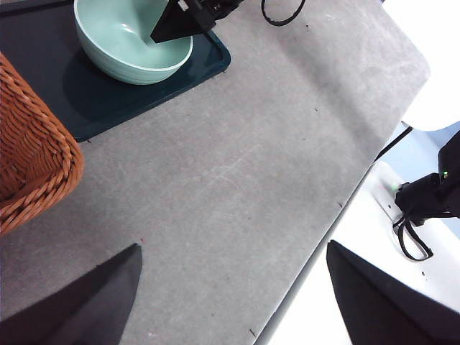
In this photo, is the gripper on the right or the left side of the bowl @ x=113, y=28?
A: left
B: right
-> B
The basket @ x=40, y=154 and the dark tray @ x=90, y=102: which one is farther from the gripper's fingertips?
A: the basket
B: the dark tray
-> B
Moving the basket @ x=40, y=154 so it sits at the bowl @ x=113, y=28: farther from the camera, or closer to the camera?
A: closer
B: farther
-> B
